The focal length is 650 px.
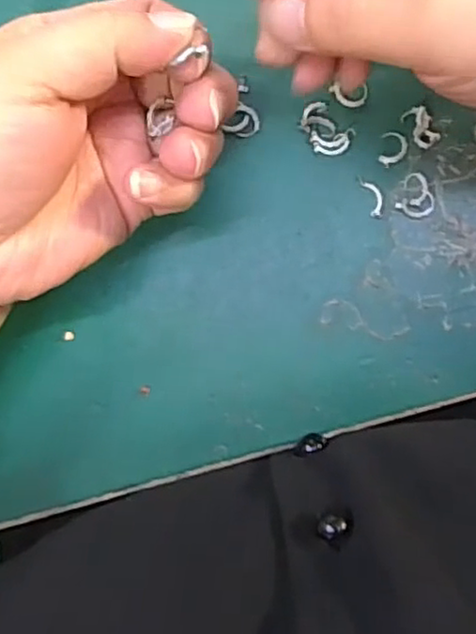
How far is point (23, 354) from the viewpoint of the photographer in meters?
0.25

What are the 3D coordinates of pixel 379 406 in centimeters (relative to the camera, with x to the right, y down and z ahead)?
(5.3, 3.2, 24.2)

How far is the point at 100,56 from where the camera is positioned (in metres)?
0.18

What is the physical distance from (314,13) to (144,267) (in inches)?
4.53

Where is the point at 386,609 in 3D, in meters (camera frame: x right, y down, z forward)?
(0.036, 0.068, 0.164)

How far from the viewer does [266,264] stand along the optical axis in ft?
0.81

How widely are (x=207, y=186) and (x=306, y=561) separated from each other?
13.5 cm

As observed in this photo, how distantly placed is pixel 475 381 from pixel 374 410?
0.04m

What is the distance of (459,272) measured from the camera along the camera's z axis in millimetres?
240

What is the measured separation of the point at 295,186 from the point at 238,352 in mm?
66

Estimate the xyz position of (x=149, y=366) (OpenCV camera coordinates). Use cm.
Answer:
(-3.1, 1.6, 24.8)

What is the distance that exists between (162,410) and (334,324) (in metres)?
0.07

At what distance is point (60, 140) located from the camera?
18.3 cm

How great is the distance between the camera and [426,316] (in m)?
0.24

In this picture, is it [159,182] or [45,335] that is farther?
[45,335]

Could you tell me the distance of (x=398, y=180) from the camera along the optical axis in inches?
9.49

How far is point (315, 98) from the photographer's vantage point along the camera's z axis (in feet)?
0.80

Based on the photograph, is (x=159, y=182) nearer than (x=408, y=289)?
Yes

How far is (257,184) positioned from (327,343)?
2.59 inches

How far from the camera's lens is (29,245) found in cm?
19.6
